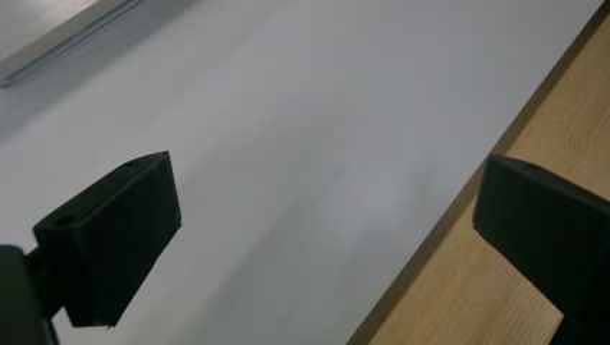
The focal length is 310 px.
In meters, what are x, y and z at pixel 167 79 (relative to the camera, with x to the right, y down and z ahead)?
(-0.083, -0.056, 0.187)

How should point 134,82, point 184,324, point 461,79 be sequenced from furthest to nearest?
point 134,82 > point 461,79 > point 184,324

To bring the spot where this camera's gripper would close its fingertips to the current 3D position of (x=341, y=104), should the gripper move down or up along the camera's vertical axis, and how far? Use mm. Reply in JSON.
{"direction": "up", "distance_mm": 38}

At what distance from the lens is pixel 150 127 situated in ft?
0.56

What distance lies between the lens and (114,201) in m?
0.07

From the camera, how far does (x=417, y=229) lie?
0.13 m

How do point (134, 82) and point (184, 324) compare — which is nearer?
point (184, 324)

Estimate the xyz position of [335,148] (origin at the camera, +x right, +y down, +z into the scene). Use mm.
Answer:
(15, -11, 150)

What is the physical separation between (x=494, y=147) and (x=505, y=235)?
81 millimetres

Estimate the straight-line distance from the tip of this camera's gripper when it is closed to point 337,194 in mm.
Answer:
28

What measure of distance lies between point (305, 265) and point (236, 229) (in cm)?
3.4

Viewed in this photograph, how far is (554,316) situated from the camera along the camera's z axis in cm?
12.2

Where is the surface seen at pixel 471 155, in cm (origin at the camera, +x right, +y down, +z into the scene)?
(7.5, -0.8, 14.0)

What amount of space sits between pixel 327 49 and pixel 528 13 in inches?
4.67

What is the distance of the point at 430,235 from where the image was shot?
0.421ft

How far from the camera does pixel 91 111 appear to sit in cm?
18.1

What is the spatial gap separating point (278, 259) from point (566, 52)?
0.606 ft

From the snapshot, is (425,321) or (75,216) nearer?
(75,216)

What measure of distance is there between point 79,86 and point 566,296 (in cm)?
24.6

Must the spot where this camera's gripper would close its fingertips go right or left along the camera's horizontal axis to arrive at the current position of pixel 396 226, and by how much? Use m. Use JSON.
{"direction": "right", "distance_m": 0.028}

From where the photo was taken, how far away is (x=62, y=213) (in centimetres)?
6.3

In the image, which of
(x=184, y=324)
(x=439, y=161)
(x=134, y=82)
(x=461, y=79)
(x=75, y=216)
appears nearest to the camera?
(x=75, y=216)

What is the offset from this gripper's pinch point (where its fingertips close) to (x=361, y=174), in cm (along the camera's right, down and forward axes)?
(1.6, -0.1, 3.0)

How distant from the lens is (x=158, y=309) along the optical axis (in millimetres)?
122

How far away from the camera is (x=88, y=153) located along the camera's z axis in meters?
0.17

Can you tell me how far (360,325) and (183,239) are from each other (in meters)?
0.08

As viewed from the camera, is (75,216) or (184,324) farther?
(184,324)
